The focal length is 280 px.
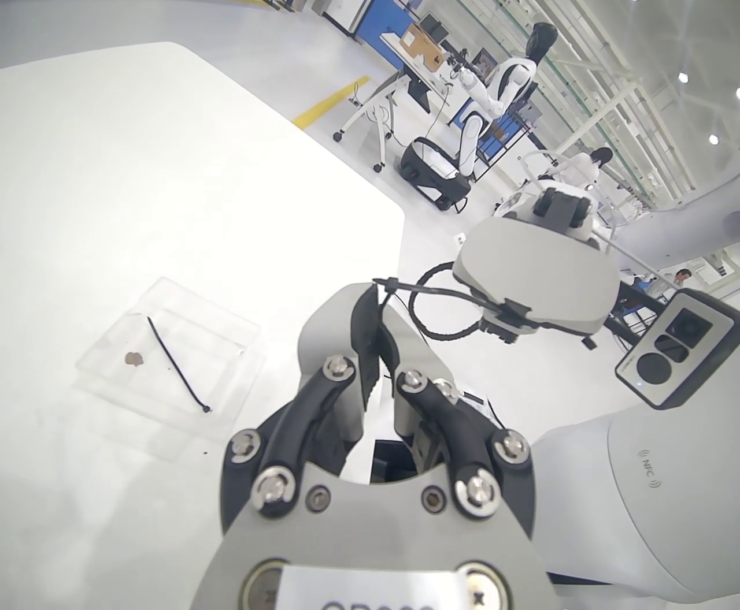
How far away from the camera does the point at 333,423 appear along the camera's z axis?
8.7 centimetres

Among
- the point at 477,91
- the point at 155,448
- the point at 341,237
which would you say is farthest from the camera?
the point at 477,91

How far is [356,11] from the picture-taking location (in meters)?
4.23

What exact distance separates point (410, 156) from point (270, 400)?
273.7cm

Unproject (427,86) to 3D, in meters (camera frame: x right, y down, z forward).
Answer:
(0.356, -1.561, 1.915)

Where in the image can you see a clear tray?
(225, 328)

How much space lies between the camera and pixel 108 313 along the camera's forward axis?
225 mm

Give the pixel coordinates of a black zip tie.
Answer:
[439,292]

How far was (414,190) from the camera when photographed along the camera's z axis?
107.18 inches

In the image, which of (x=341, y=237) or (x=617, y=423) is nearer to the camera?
(x=617, y=423)

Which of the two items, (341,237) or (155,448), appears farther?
(341,237)

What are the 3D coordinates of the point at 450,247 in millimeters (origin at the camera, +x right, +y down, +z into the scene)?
(685, -543, 2593)

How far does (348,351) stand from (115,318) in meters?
0.25

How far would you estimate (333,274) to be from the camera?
0.42 metres

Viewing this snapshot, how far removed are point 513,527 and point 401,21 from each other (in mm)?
6364

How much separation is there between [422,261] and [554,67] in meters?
5.08

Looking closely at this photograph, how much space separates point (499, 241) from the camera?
0.11 meters

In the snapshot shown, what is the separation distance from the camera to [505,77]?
2.04 meters

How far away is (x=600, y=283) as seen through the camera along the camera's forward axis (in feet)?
0.31
